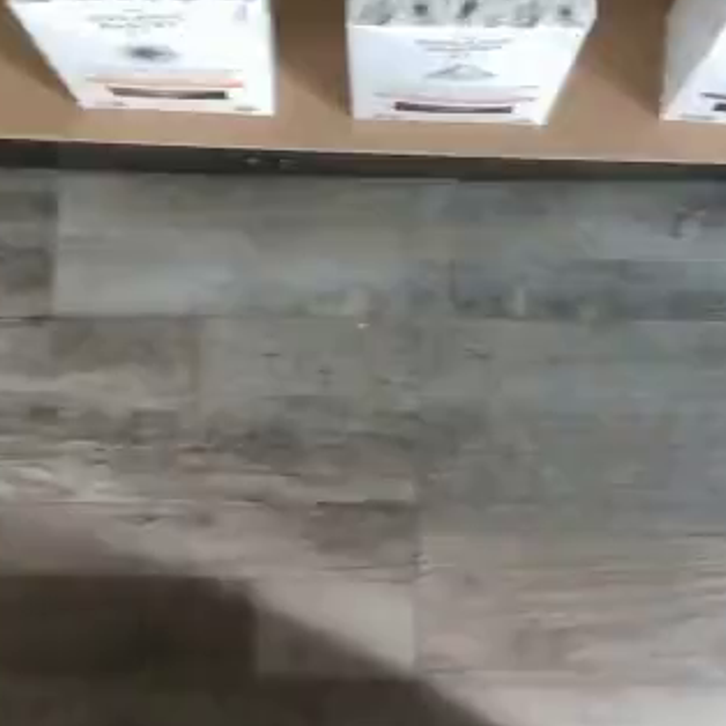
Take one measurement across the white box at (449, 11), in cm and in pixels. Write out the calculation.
Real span ~ 12.2 cm
Edge pixels: (348, 9), (596, 14)
Apparent span = sqrt((596 - 348)**2 + (14 - 9)**2) = 248 px
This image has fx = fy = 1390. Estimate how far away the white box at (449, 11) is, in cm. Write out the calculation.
Depth = focal length * real span / apparent span = 1390 * 12.2 / 248 = 68.4 cm
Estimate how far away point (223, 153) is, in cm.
91.9
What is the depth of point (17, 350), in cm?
92.5
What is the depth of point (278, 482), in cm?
91.6
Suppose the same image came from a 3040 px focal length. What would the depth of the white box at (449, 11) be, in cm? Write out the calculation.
Depth = focal length * real span / apparent span = 3040 * 12.2 / 248 = 149.5 cm
